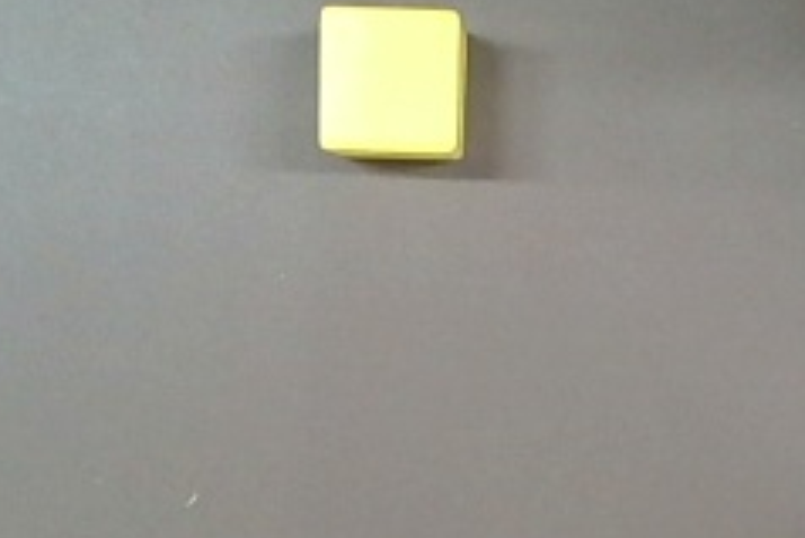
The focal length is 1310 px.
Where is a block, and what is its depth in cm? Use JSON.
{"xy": [394, 62], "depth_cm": 46.2}
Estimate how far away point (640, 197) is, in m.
0.517
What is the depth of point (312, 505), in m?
0.540
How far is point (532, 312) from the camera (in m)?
0.526
